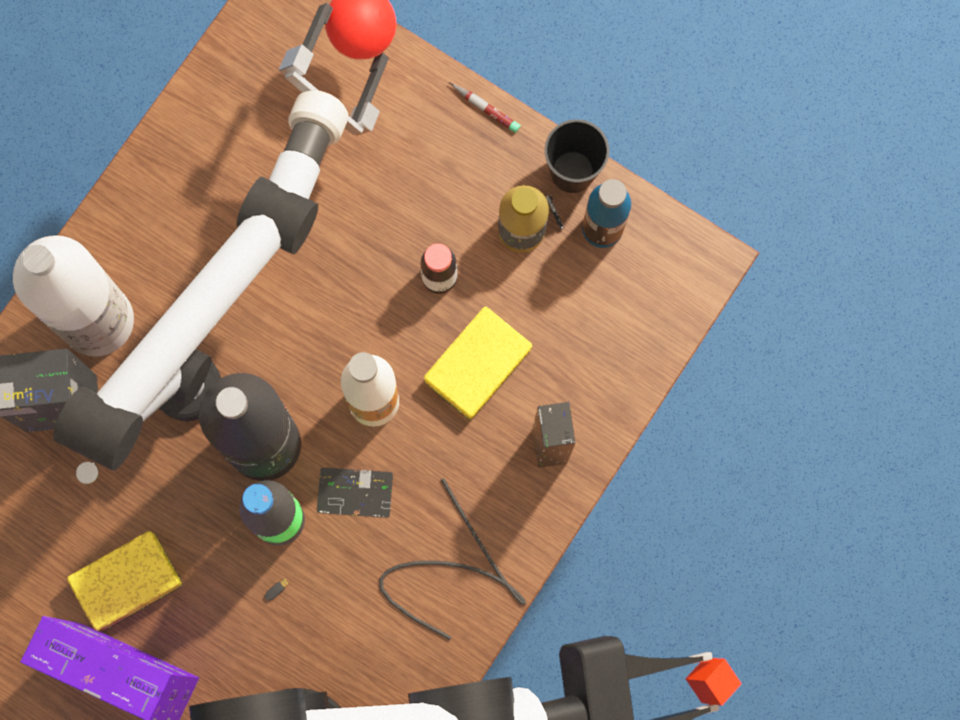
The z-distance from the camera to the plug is two hundred fifteen centimetres.
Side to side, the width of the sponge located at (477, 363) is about eight centimetres.
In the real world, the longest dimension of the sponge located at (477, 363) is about eleven centimetres.
